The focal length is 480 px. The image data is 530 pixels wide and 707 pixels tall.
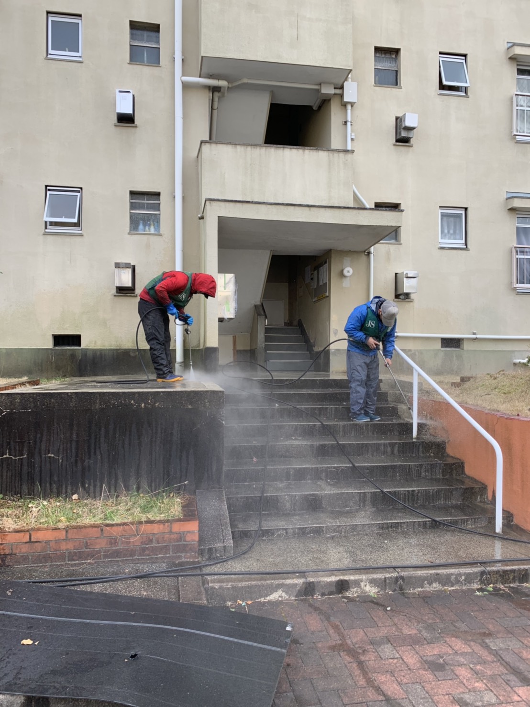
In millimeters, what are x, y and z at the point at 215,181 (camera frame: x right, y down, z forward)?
(-803, -2815, 7879)

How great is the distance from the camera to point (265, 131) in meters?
9.41

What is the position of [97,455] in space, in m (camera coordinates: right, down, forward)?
(-1.35, 0.82, 3.88)

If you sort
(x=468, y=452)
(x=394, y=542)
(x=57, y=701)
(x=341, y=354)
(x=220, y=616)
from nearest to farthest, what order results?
1. (x=57, y=701)
2. (x=220, y=616)
3. (x=394, y=542)
4. (x=468, y=452)
5. (x=341, y=354)

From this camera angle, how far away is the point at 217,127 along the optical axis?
30.3ft

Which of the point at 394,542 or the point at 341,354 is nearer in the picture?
the point at 394,542

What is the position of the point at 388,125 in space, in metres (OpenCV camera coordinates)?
(2.37, -4.39, 9.27)

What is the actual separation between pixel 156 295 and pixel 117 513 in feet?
8.69

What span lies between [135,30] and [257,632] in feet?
32.7

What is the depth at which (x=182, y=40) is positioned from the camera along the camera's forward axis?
868 centimetres

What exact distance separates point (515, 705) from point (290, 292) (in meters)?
9.87

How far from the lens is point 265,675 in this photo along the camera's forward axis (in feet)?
7.52

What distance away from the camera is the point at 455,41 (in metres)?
9.59

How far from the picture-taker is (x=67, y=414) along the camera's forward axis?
385cm

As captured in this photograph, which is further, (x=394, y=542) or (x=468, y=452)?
(x=468, y=452)

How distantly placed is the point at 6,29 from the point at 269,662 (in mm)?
10247

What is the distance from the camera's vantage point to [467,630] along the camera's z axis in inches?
114

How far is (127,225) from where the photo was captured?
859cm

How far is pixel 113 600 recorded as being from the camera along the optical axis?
289cm

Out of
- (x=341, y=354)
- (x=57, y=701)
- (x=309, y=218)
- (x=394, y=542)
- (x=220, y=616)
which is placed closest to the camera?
(x=57, y=701)

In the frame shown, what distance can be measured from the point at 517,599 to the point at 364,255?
685cm

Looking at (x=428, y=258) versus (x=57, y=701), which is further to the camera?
(x=428, y=258)

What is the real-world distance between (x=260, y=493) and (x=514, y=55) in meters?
10.3
